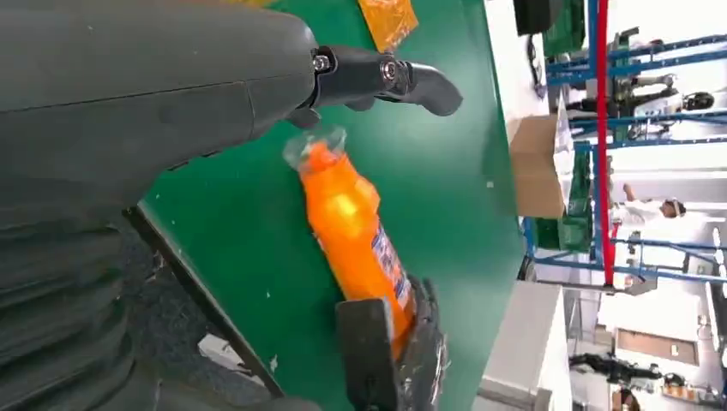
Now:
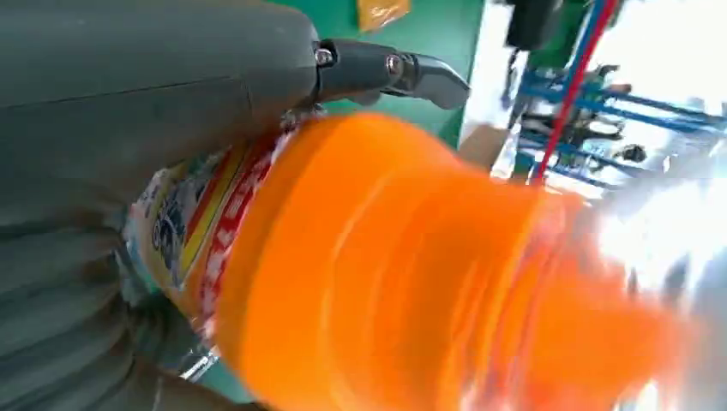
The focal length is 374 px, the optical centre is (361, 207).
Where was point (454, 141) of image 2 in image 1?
[503, 142]
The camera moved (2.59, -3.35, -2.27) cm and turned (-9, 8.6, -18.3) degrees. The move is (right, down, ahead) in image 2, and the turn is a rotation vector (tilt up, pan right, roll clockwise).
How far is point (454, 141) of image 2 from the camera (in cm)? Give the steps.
Match in image 1: (503, 142)
Lens distortion: small
Corrected for the turn = (503, 142) rotated by (9, -8.6, 18.3) degrees = (468, 124)
Parallax in y = 124 − 141 = -17 px
Pixels from centre = 124 − 207 = -83 px
Depth = (focal length × move down − pixels from centre × move ahead) ÷ parallax = (374 × (-3.35) − (-83) × (-2.27)) ÷ (-17) = (-1252.9 − 188.41) ÷ (-17) = -1441.31 ÷ (-17) = 84.8 cm
